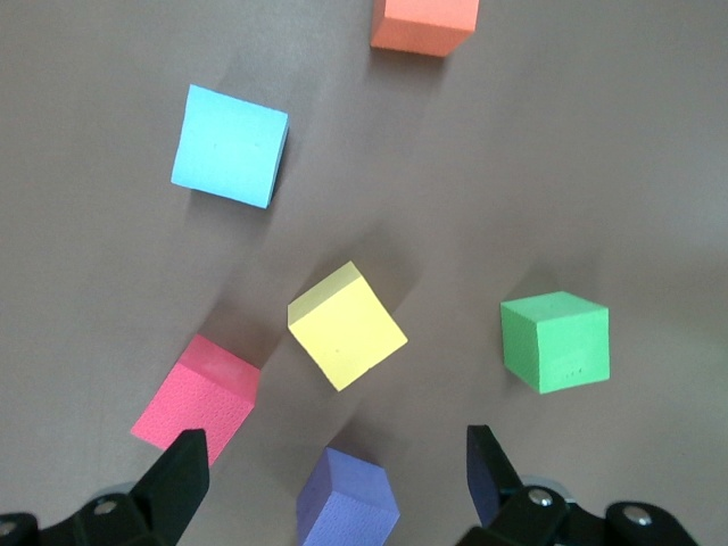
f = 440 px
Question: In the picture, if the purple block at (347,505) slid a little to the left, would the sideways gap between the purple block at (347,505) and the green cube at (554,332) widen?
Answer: yes

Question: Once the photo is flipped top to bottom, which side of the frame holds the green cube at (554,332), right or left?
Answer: right

